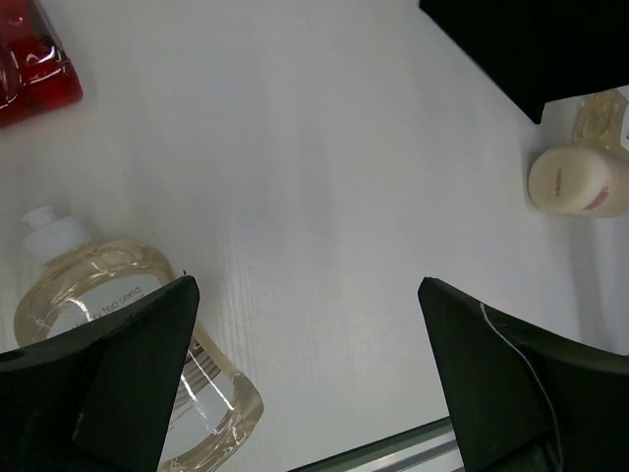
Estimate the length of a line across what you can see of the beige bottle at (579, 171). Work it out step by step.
Actual span ≈ 7.1 cm
Opposite edges: (576, 213), (582, 148)
Span in the image = sqrt((582 - 576)^2 + (213 - 148)^2) = 65 px
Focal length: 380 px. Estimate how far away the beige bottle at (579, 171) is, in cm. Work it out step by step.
Depth = focal length * actual span / span in the image = 380 * 7.1 / 65 = 41.5 cm
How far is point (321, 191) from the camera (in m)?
0.338
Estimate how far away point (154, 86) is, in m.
0.283
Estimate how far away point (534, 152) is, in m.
0.471
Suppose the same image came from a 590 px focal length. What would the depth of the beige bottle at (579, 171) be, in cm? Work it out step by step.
Depth = focal length * actual span / span in the image = 590 * 7.1 / 65 = 64.4 cm
